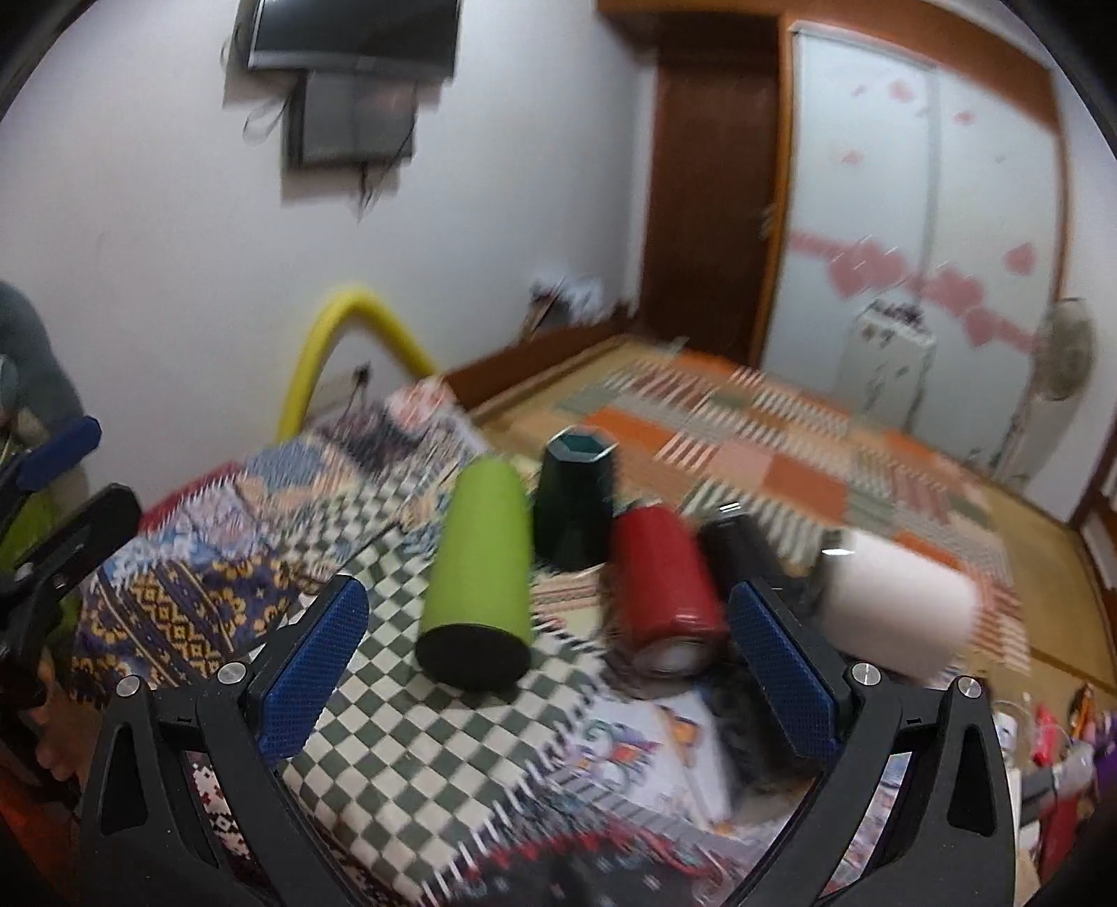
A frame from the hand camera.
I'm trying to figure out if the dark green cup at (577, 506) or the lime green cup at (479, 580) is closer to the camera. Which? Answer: the lime green cup
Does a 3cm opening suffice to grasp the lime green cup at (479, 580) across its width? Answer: no
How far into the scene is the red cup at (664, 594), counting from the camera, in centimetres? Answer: approx. 22.9cm
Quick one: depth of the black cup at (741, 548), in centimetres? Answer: approx. 25.9cm
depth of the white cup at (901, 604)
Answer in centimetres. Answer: approx. 19.2cm
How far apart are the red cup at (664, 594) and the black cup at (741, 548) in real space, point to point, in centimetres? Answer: approx. 7.0cm
